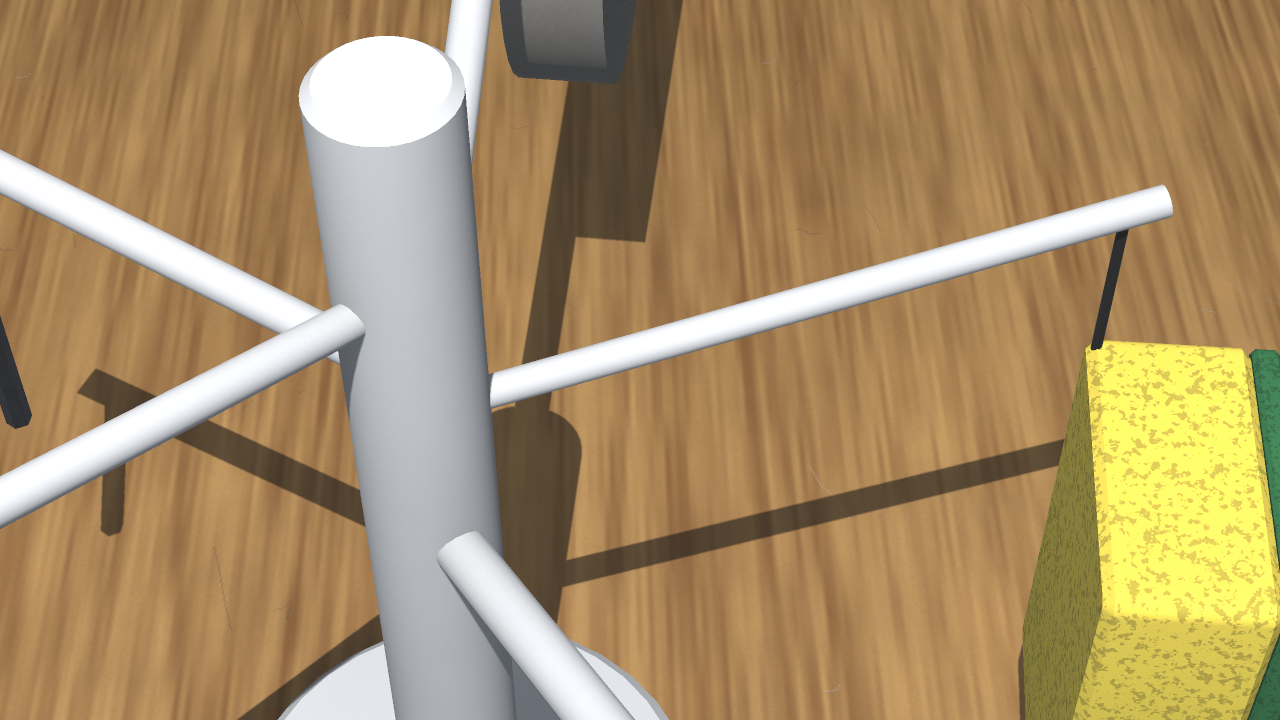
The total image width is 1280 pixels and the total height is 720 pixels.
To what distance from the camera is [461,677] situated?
0.471 m

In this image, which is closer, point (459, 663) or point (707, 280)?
point (459, 663)

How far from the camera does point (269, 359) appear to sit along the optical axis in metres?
0.375

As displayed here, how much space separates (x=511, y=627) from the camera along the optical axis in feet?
1.363

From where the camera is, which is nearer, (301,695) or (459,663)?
(459,663)

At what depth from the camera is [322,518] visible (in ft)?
2.010

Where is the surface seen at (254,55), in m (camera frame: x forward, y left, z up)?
(0.745, 0.131, 0.103)

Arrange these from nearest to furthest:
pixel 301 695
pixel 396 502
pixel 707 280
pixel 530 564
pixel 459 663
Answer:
1. pixel 396 502
2. pixel 459 663
3. pixel 301 695
4. pixel 530 564
5. pixel 707 280

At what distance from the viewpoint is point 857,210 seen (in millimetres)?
694

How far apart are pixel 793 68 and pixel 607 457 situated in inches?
7.08

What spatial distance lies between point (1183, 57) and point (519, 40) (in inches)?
12.24

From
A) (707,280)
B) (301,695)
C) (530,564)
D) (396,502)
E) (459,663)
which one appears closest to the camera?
(396,502)

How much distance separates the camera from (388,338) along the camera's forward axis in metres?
0.390

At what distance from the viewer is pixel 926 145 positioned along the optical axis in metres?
0.714

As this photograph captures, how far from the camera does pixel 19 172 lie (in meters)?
0.423

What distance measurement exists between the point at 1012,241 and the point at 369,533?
0.141 meters

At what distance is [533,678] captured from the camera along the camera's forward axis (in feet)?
1.340

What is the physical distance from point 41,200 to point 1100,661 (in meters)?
0.223

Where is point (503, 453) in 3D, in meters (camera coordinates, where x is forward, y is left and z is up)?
(0.628, 0.039, -0.027)

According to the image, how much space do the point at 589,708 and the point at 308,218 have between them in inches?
12.99

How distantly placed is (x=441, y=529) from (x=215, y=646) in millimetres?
175

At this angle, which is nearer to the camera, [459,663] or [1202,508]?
[1202,508]

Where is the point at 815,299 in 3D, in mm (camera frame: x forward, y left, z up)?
(424, -34, 12)
